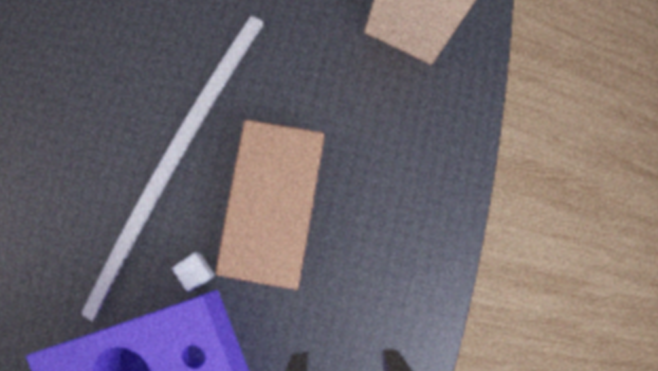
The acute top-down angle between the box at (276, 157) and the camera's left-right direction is 81°.
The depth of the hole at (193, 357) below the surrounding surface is 2 cm.
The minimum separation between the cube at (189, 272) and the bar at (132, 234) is 4 cm.
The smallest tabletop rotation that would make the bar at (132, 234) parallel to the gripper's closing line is 60°.
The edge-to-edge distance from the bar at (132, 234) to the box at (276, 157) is 4 cm.
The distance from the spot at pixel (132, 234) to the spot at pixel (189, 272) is 6 cm.
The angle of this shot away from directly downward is 9°.
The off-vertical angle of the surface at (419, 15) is 0°.
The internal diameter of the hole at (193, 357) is 2 cm.
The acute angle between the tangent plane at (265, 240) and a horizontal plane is 0°.
